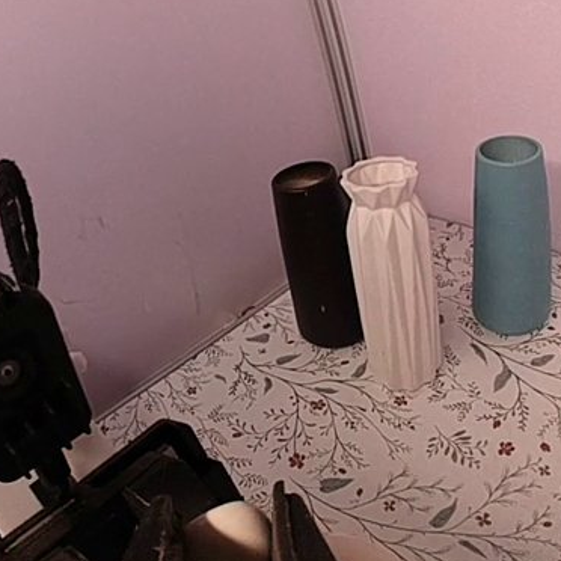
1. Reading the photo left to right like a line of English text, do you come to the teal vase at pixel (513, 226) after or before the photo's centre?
after
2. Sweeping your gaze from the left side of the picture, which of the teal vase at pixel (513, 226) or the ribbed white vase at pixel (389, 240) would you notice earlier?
the ribbed white vase
